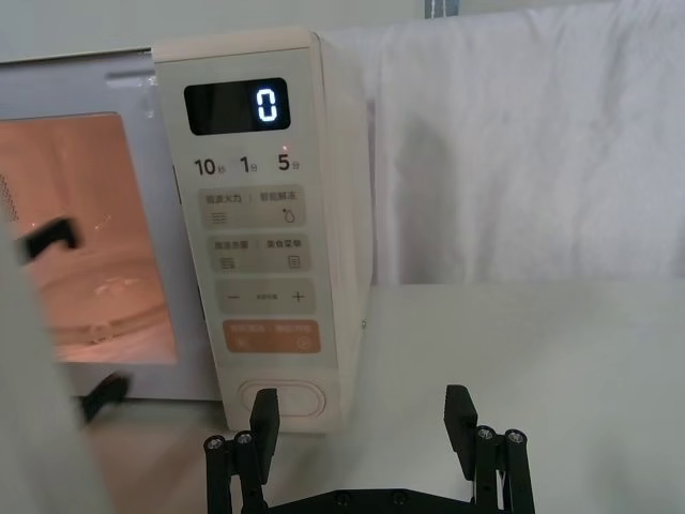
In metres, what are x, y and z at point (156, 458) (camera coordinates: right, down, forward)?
(-0.125, 0.135, 0.282)

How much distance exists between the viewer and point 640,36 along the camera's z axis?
18.25 inches

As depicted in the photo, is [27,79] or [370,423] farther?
[370,423]

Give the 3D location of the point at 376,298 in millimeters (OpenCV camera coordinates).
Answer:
(39, 45, 486)

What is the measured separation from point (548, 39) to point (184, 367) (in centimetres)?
50.9

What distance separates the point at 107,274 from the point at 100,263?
4.7cm

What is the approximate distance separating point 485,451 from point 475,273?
0.46 metres

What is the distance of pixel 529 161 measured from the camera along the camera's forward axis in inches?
20.51

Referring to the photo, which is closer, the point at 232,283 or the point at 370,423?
the point at 232,283

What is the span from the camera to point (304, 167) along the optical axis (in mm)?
213

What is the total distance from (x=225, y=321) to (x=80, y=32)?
0.76m

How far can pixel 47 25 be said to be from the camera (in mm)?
743

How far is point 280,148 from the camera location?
0.692ft

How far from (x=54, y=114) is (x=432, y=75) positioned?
408 mm

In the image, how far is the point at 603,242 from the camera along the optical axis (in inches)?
21.29

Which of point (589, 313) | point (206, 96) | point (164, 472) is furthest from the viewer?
point (589, 313)

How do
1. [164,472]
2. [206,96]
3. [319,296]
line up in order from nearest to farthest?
1. [206,96]
2. [319,296]
3. [164,472]

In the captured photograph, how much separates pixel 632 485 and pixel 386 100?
438 millimetres

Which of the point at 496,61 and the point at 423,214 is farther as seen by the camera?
the point at 423,214

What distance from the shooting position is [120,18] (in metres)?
0.72

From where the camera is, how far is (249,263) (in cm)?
23.6

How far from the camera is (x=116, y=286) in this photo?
44.3 cm

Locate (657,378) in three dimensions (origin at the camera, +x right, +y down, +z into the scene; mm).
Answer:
(248, 94, 328)
